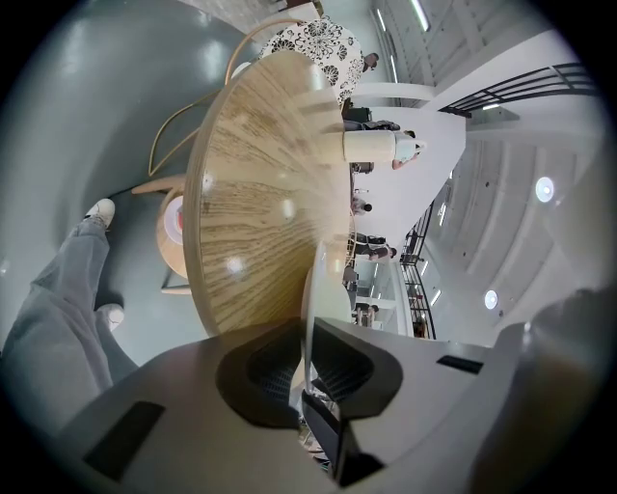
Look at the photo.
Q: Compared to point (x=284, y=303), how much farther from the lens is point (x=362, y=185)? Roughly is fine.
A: 3.1 m
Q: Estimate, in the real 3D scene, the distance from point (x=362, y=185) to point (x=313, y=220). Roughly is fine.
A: 3.6 m
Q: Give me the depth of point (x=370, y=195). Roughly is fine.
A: 3.3 m
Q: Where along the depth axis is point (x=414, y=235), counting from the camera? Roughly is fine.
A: 4.5 m
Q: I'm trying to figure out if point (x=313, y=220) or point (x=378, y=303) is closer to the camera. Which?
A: Point (x=313, y=220)
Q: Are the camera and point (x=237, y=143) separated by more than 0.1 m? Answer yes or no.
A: No
